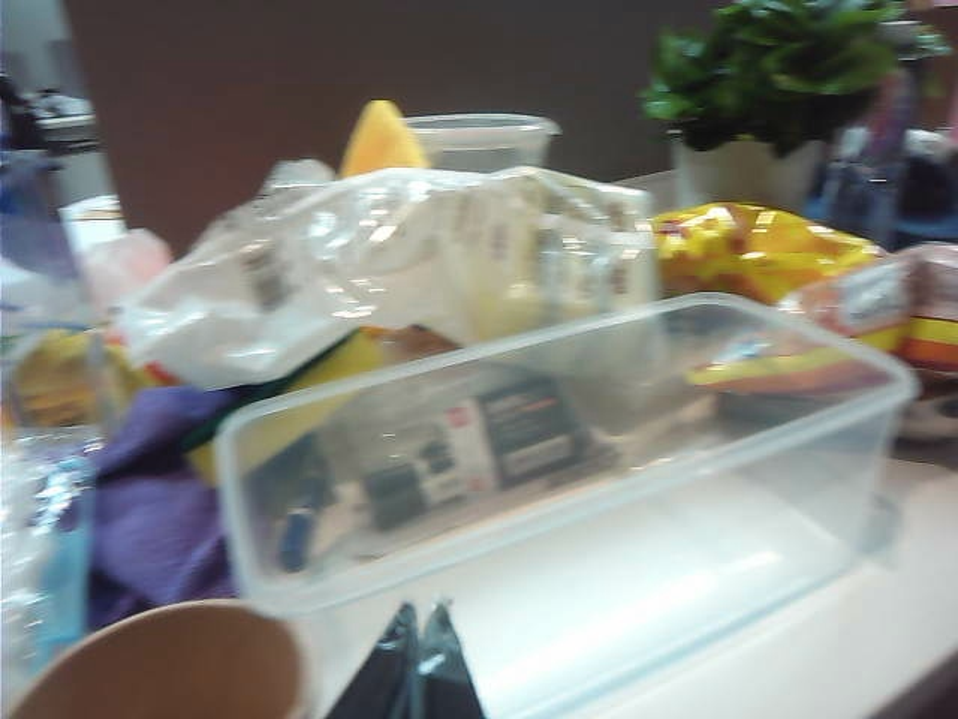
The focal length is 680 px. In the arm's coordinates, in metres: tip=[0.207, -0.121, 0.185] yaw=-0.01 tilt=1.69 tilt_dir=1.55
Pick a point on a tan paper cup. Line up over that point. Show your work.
Tan paper cup: pixel (157, 667)
Spot straight below the gripper: below the image
Offset right in the image ≈ -0.094 m
Offset up in the image ≈ 0.077 m
Image right, in the arm's axes = (cos(yaw), sin(yaw)) = (cos(-0.01), sin(-0.01)) = (1.000, -0.010)
Image up, in the arm's axes = (-sin(yaw), cos(yaw)) = (0.010, 1.000)
Move = offset right × image right + offset up × image up = -0.094 × (1.000, -0.010) + 0.077 × (0.010, 1.000) = (-0.093, 0.078) m
New position = tip + move = (0.207, -0.121) + (-0.093, 0.078) = (0.114, -0.043) m
Distance to move = √((-0.093)² + 0.078²) = 0.121 m
Lined up before the move (within 0.02 m)? 0.121 ≥ 0.02, so no
